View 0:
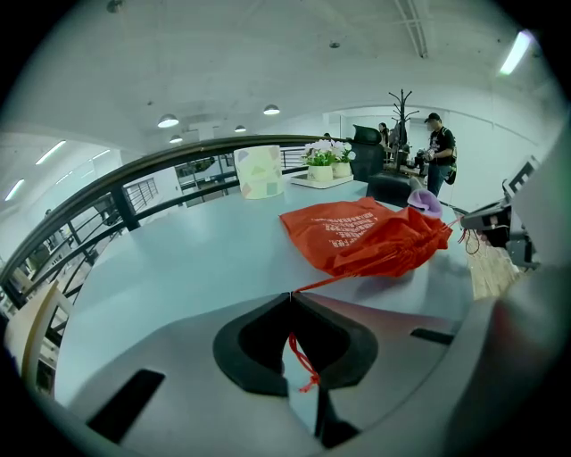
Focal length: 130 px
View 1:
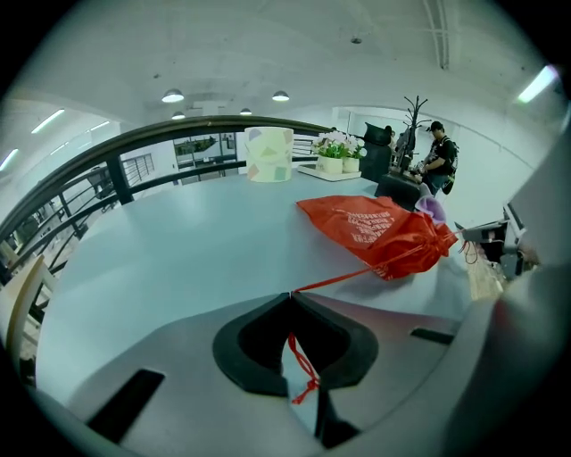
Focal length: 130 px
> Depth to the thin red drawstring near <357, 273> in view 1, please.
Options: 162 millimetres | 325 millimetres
162 millimetres
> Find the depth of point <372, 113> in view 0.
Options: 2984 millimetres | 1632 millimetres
2984 millimetres
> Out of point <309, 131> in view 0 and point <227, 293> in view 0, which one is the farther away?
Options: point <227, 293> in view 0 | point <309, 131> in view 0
point <309, 131> in view 0
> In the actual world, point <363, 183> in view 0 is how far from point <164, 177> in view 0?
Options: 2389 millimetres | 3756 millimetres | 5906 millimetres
5906 millimetres
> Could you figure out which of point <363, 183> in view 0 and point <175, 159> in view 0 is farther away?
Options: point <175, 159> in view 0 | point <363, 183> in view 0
point <363, 183> in view 0
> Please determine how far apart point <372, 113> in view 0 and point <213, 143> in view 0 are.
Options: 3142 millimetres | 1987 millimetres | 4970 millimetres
4970 millimetres
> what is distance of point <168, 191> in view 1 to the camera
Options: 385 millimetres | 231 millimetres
385 millimetres
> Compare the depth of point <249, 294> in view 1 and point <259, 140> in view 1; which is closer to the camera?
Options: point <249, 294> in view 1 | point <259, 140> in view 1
point <249, 294> in view 1
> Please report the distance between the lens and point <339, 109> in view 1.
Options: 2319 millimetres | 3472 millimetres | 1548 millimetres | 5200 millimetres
3472 millimetres
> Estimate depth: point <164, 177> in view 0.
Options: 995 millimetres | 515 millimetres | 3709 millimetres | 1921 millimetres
3709 millimetres
